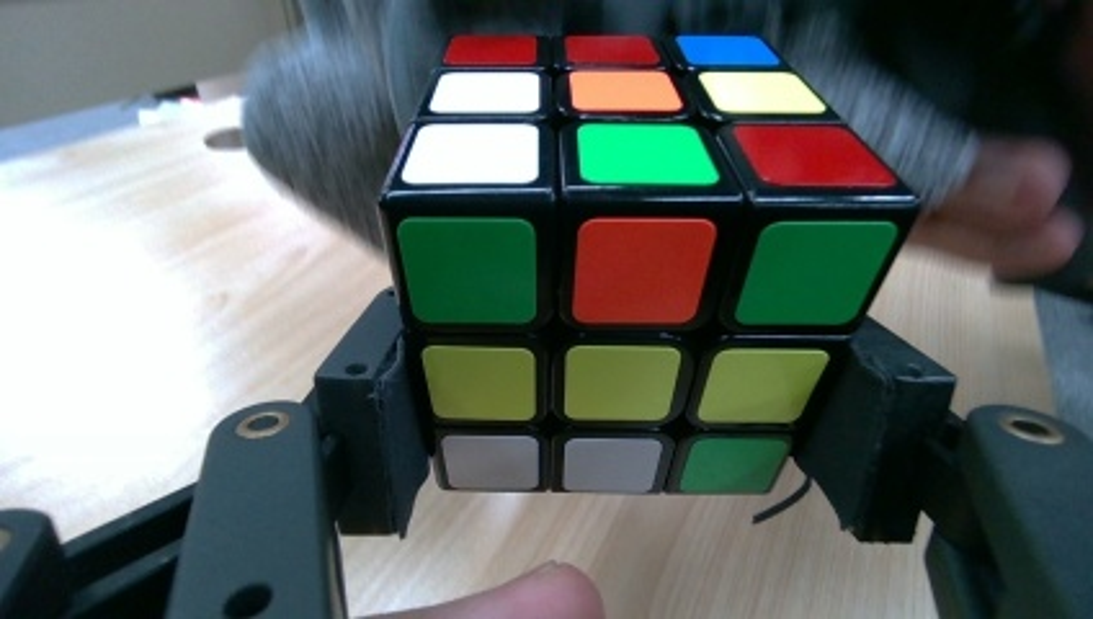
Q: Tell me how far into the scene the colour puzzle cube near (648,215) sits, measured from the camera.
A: 2.6 inches
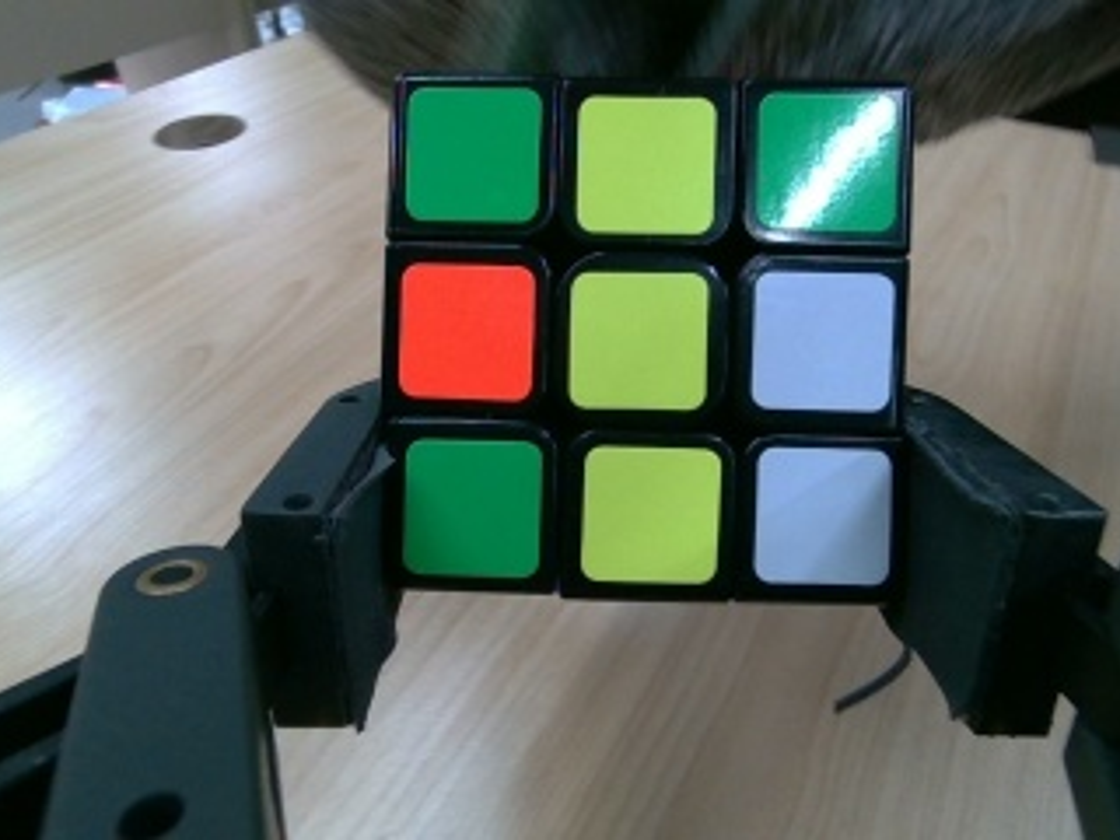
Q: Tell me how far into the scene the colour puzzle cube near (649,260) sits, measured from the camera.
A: 3.4 inches
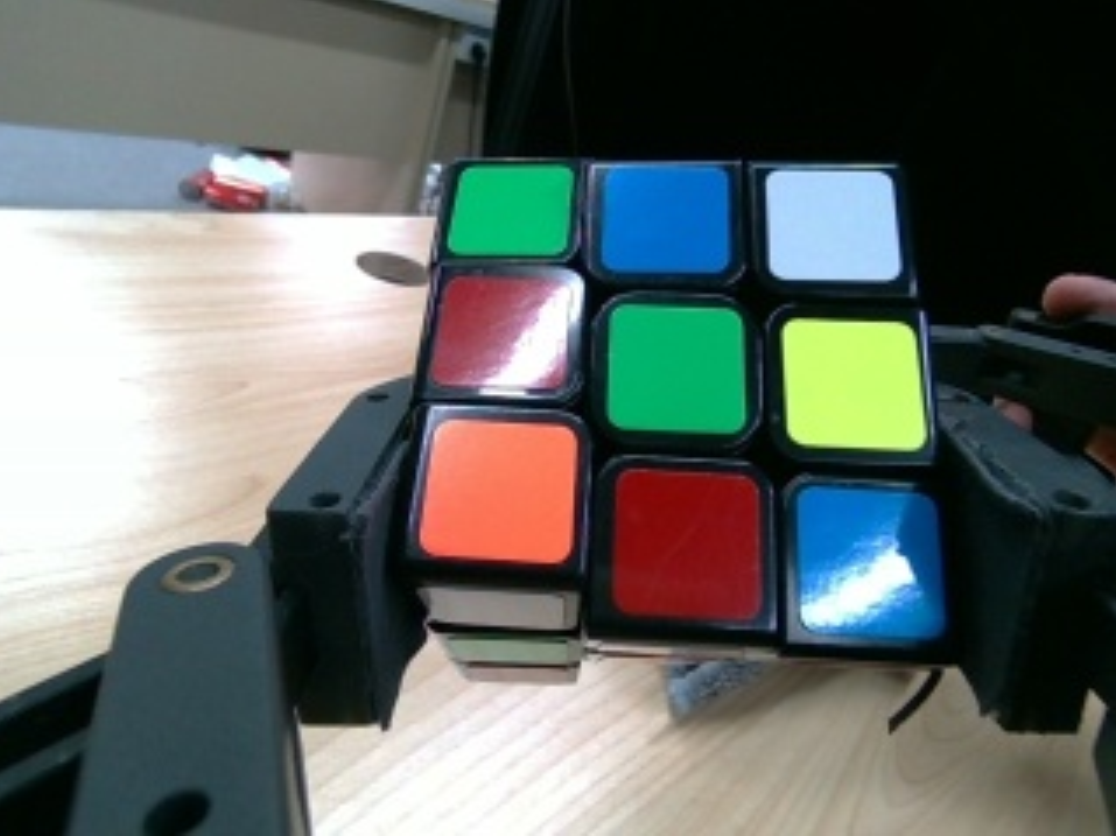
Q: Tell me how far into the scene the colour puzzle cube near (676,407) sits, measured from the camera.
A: 3.5 inches
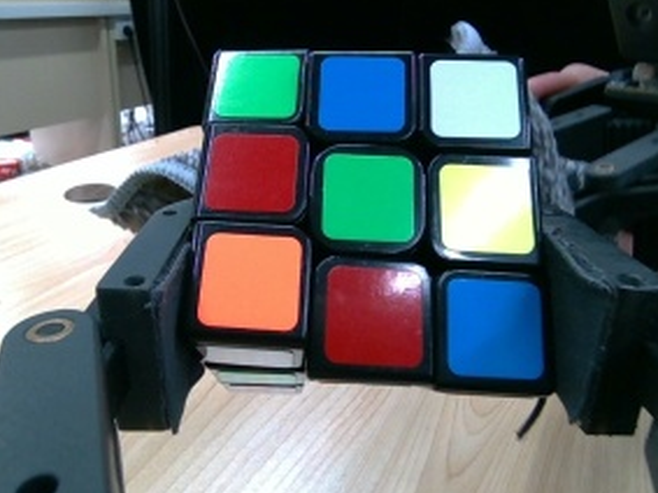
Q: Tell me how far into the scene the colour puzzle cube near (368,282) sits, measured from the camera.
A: 3.3 inches
